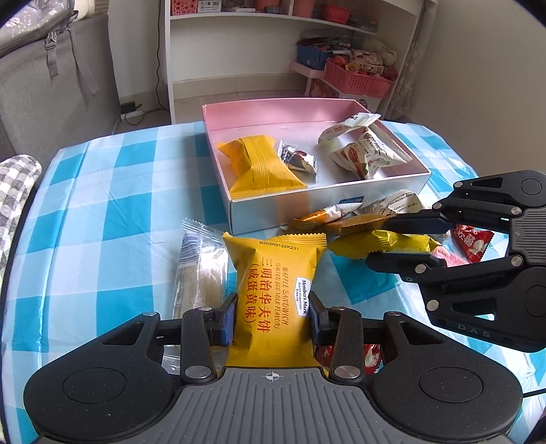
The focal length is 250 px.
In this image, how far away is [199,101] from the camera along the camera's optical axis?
104.6 cm

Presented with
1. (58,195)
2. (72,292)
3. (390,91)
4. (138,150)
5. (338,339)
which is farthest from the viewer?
(390,91)

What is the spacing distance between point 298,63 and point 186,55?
548 millimetres

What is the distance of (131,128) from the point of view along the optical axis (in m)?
0.862

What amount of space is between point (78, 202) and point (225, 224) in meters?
0.186

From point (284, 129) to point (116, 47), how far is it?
3.147 feet

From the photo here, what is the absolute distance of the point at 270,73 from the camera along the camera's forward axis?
1138mm

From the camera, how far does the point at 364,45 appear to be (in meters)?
0.886

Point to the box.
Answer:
(328,201)

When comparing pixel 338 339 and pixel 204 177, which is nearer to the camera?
pixel 338 339

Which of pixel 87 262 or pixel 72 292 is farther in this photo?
pixel 87 262

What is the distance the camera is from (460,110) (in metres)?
0.747

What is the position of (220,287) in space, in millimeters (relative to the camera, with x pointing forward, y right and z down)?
(188, -40, 39)

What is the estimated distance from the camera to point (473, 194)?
138 millimetres

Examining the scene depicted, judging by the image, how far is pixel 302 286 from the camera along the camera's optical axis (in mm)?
131

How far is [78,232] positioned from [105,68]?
82.6 centimetres

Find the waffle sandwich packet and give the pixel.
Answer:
[273,290]

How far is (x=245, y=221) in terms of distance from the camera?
22.8cm

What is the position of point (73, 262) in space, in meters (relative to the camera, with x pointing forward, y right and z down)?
(0.193, -0.197, 0.026)
